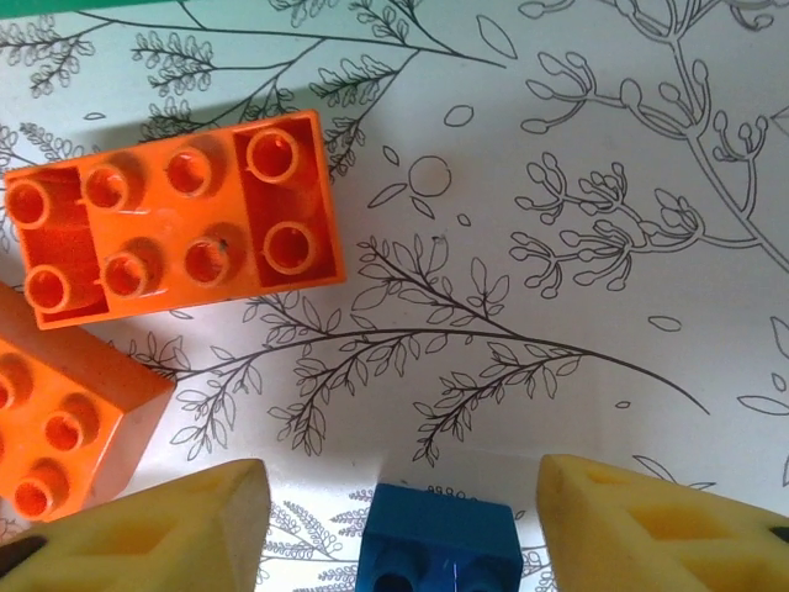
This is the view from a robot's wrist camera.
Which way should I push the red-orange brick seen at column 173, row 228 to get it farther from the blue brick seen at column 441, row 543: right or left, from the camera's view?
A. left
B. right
A
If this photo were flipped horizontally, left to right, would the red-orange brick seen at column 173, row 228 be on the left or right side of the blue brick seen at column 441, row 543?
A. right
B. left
A
